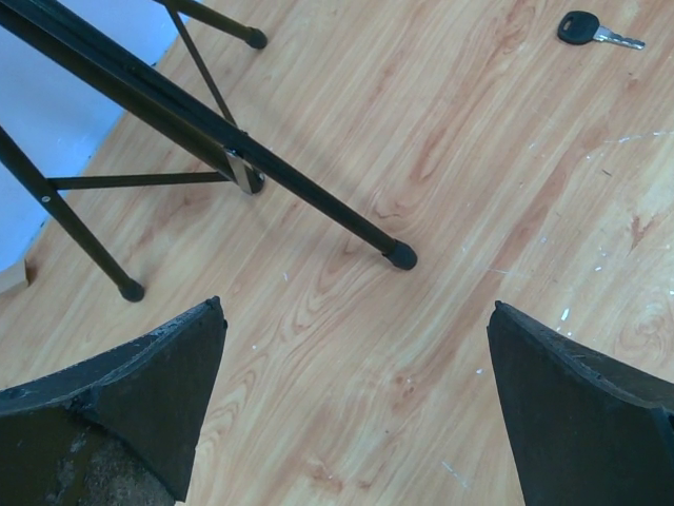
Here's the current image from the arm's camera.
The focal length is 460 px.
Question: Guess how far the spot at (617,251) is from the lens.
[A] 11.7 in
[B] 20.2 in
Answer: [A]

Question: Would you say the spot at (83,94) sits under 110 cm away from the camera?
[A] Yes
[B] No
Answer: [A]

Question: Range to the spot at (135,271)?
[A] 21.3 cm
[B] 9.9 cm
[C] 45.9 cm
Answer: [C]

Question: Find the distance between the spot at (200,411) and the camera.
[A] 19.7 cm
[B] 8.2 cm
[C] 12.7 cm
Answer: [C]

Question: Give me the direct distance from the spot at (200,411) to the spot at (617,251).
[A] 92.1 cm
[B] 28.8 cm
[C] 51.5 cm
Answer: [B]

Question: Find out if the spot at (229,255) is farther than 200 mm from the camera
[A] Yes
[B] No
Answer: [A]

